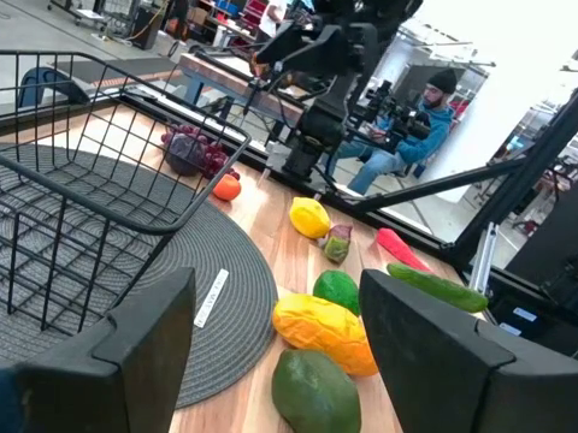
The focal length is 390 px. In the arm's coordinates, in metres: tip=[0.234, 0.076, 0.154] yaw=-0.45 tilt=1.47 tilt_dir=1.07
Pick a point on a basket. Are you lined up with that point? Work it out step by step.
Basket: pixel (28, 197)
Where the gripper would land if it went straight down: below the image
Gap right in the image ≈ -0.172 m
Gap up in the image ≈ 0.255 m
Image right, in the arm's axes = (cos(yaw), sin(yaw)) = (cos(-0.45), sin(-0.45)) = (0.900, -0.435)
Image up, in the arm's axes = (-sin(yaw), cos(yaw)) = (0.435, 0.900)
Move = gap right * image right + gap up * image up = -0.172 * (0.900, -0.435) + 0.255 * (0.435, 0.900) = (-0.044, 0.304) m
Goal = tip + move = (0.234, 0.076) + (-0.044, 0.304) = (0.190, 0.380) m
Distance to move = sqrt((-0.044)^2 + 0.304^2) = 0.307 m
Lined up (within 0.02 m)? 0.307 >= 0.02, so no
